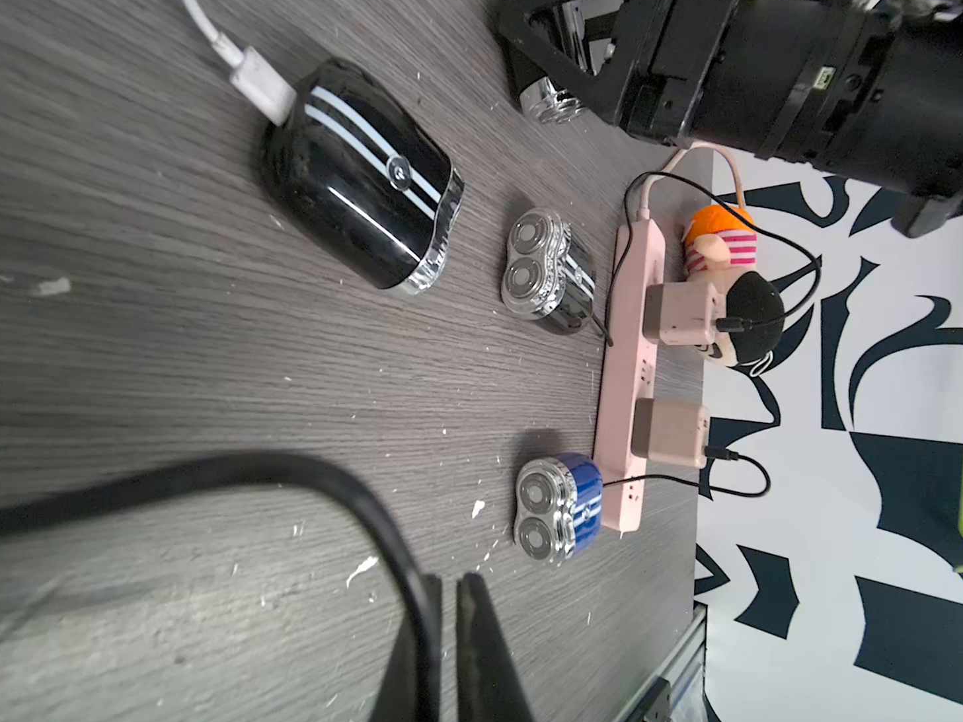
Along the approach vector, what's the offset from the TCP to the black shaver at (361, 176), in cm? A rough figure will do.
8
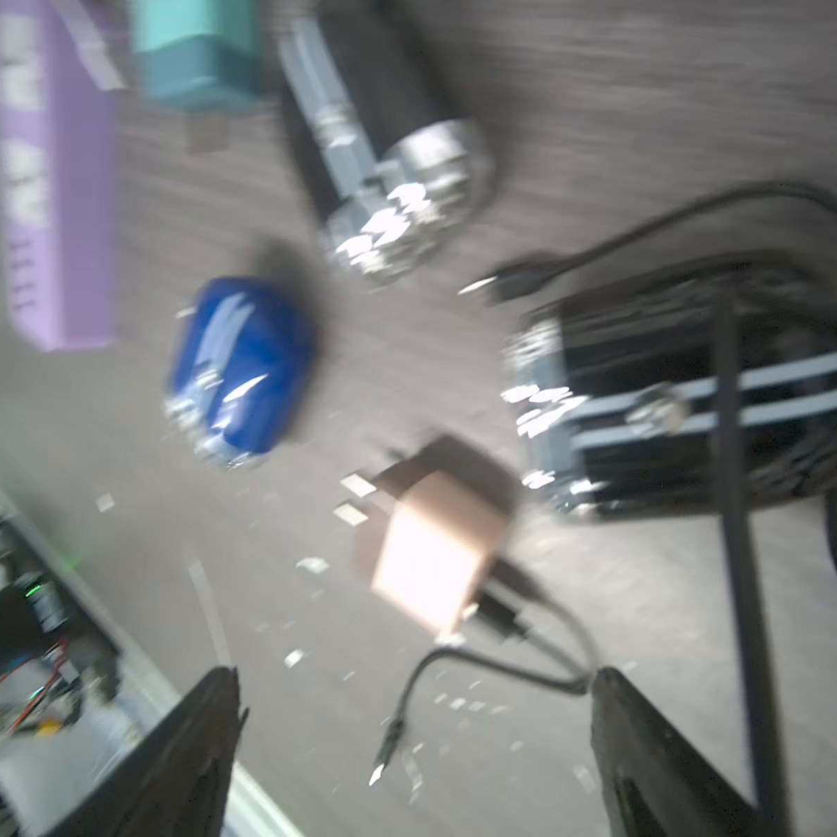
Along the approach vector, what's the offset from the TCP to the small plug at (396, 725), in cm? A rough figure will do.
7
